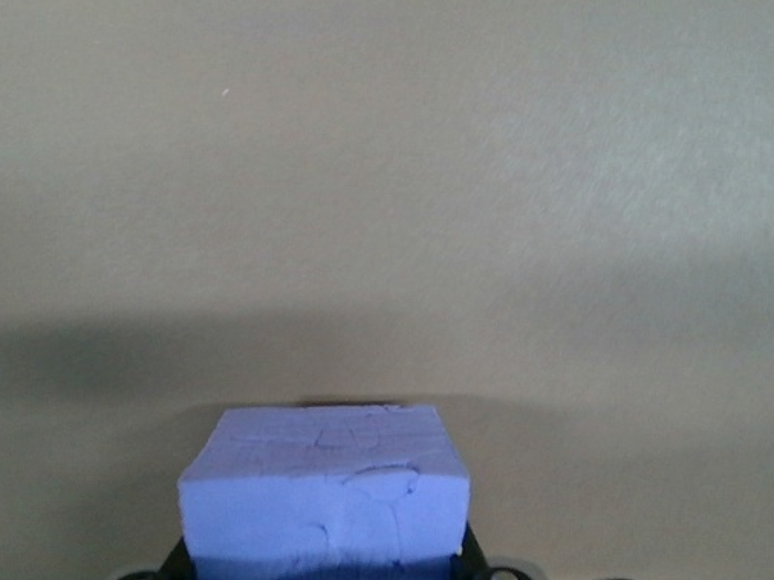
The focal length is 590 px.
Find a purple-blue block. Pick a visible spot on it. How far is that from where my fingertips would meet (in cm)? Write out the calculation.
Where the fingertips would meet: pixel (333, 521), depth ≈ 16.4 cm
Purple-blue block: pixel (326, 513), depth ≈ 12.0 cm
Forward = object depth − fingertip depth = 12.0 − 16.4 = -4.4 cm
Right of the fingertips ≈ 0.2 cm
Down from the fingertips ≈ -1.8 cm
Total distance = √(forward² + right² + down²) = √((-4.4)² + 0.2² + (-1.8)²) = 4.8 cm
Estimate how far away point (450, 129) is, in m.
0.199
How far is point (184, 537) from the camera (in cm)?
13.3
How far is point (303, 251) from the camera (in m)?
0.205
